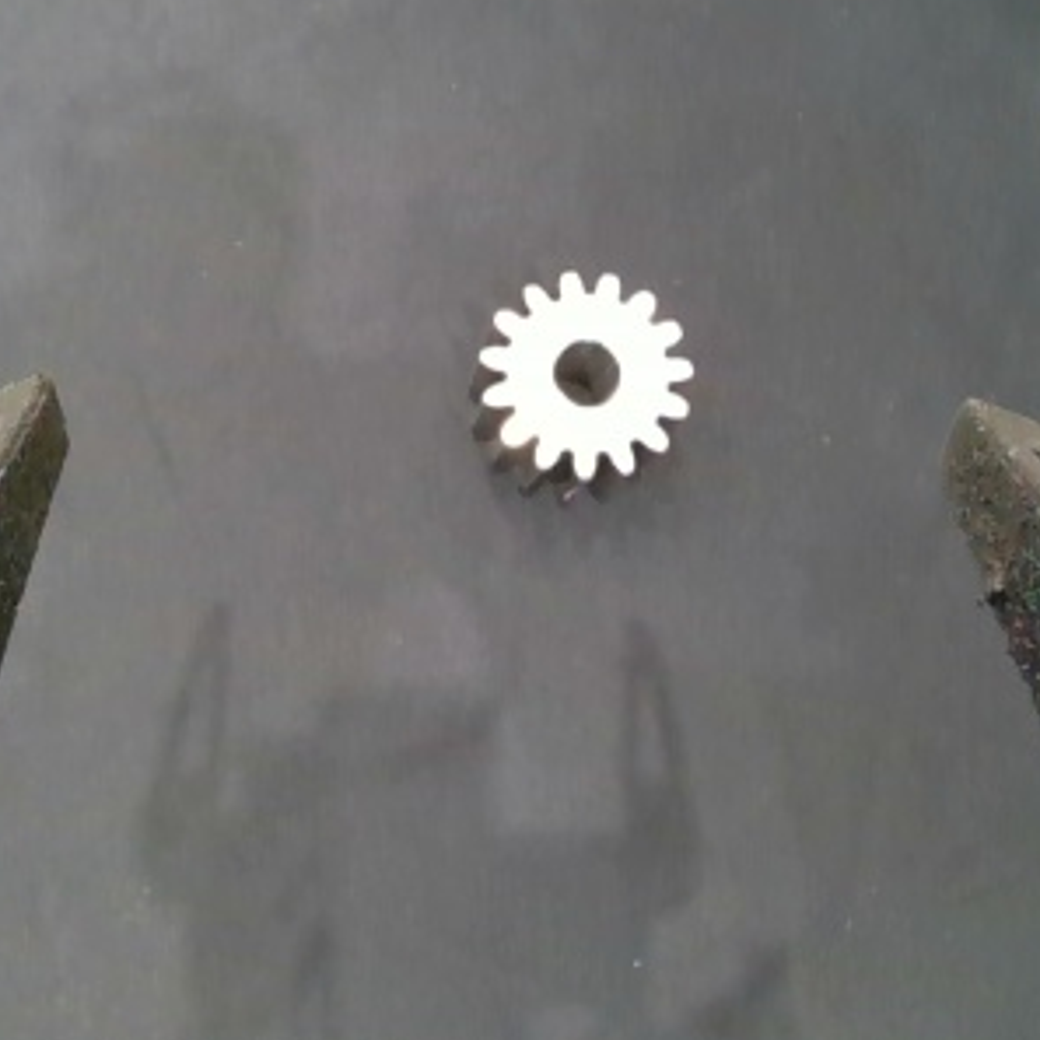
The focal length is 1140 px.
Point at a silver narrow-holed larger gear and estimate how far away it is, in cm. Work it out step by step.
Location: (576, 393)
Endpoints: (583, 281), (583, 488)
Apparent span = 488 - 281 = 207 px
Real span: about 4.8 cm
Depth = focal length * real span / apparent span = 1140 * 4.8 / 207 = 26.4 cm
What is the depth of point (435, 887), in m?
0.269
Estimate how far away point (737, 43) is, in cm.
31.4
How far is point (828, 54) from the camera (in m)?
0.314
